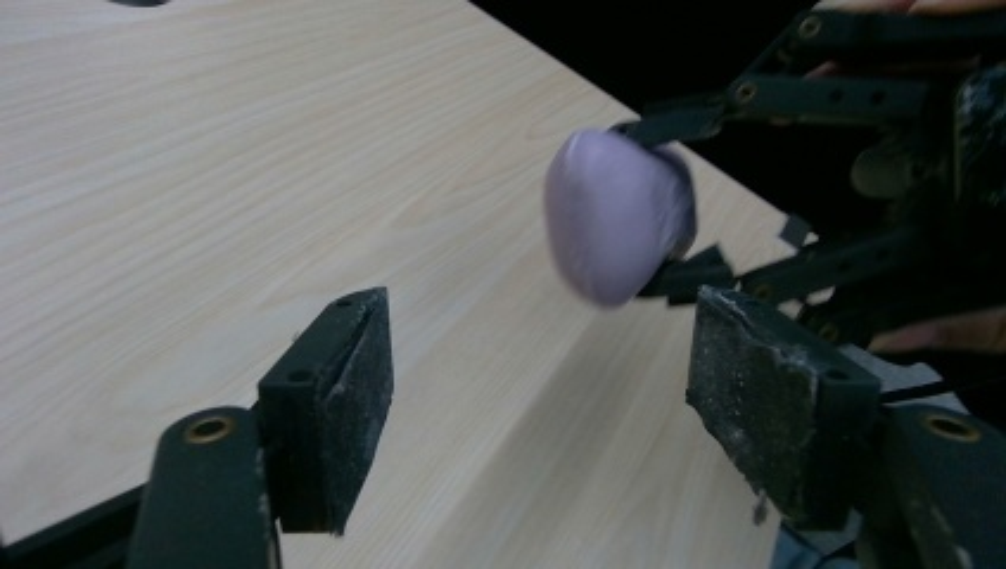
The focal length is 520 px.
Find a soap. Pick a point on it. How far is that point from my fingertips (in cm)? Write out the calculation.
Where the fingertips would meet: pixel (547, 318), depth ≈ 11.4 cm
Soap: pixel (615, 219), depth ≈ 14.8 cm
Ahead = object depth - fingertip depth = 14.8 - 11.4 = 3.4 cm
Right of the fingertips ≈ 2.3 cm
Down from the fingertips ≈ -2.6 cm
Straight-line distance = sqrt(ahead^2 + right^2 + down^2) = sqrt(3.4^2 + 2.3^2 + (-2.6)^2) = 4.9 cm
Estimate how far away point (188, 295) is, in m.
0.232
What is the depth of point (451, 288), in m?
0.282
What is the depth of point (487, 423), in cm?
24.1
